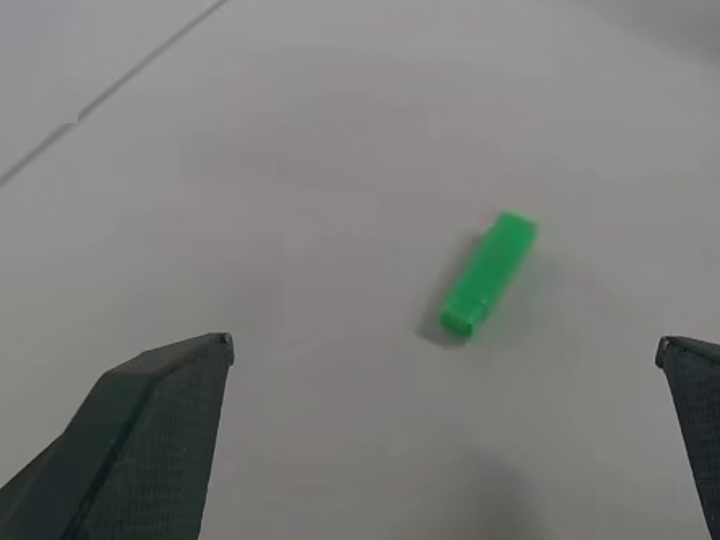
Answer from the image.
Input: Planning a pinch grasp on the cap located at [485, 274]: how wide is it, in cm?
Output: 1.2cm
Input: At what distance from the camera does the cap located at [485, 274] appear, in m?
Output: 0.153m
